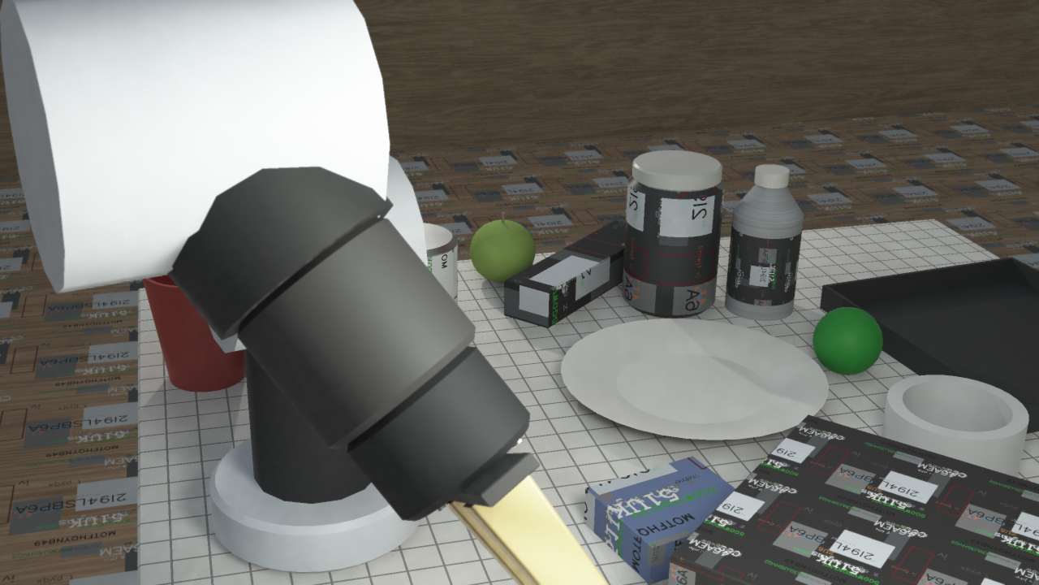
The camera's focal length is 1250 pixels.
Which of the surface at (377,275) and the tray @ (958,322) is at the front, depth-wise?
The surface at (377,275).
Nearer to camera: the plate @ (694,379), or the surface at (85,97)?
The surface at (85,97).
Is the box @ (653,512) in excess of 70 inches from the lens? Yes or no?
No.
